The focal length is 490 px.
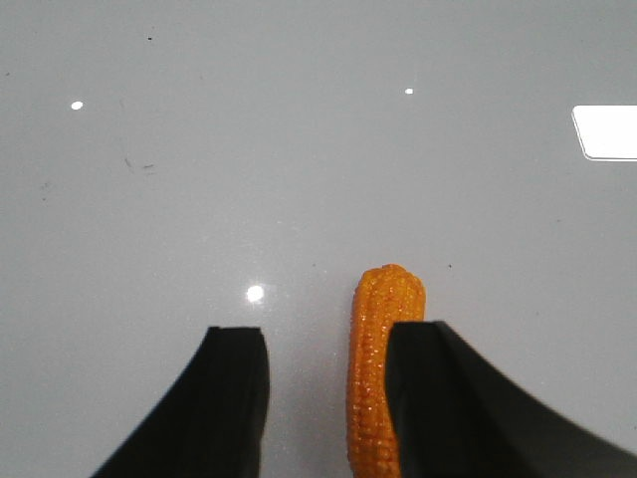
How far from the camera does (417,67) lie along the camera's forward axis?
1.674 ft

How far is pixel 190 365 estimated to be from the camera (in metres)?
0.098

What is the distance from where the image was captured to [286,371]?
32.1cm

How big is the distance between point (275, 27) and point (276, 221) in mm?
291

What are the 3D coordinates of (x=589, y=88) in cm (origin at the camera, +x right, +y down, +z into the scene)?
(26.0, -13.2, 46.8)

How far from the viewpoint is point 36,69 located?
1.841 feet

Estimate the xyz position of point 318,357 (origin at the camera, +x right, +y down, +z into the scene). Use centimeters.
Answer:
(0.2, 8.6, 32.6)

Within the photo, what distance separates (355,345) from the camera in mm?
291

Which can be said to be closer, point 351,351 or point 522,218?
point 351,351

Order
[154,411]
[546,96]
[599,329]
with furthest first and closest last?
[546,96] → [599,329] → [154,411]

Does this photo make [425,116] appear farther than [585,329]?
Yes

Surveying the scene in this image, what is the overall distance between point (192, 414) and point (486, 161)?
0.385 meters

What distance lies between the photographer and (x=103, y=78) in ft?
1.774

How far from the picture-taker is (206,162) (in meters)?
0.446

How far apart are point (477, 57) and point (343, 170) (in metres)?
0.210

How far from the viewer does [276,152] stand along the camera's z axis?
0.447 metres

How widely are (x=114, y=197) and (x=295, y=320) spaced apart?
0.202 metres
